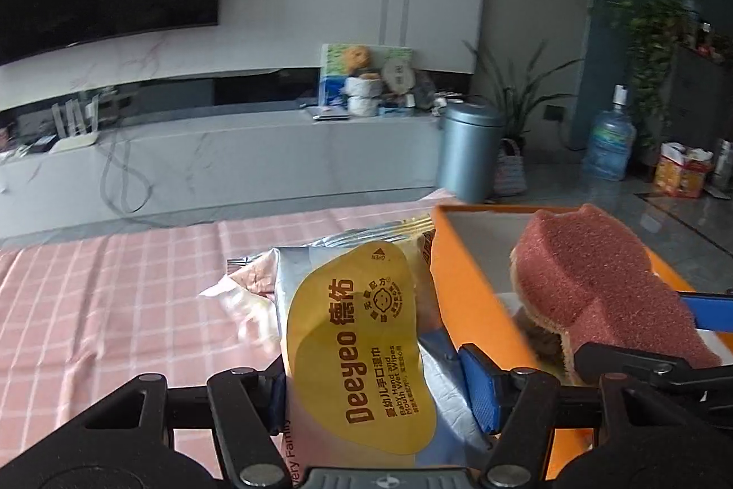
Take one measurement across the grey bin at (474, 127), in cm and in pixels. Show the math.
True size ≈ 22.4 cm
Edges: (442, 147), (497, 157)
Apparent size = √((497 − 442)² + (157 − 147)²) = 56 px
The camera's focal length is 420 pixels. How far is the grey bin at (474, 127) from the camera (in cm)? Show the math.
Distance = focal length × true size ÷ apparent size = 420 × 22.4 ÷ 56 = 168.0 cm
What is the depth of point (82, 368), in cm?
31.4
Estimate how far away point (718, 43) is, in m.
2.186
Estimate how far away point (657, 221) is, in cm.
184.1
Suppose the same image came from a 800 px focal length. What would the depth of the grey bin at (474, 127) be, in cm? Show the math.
Distance = focal length × true size ÷ apparent size = 800 × 22.4 ÷ 56 = 320.0 cm
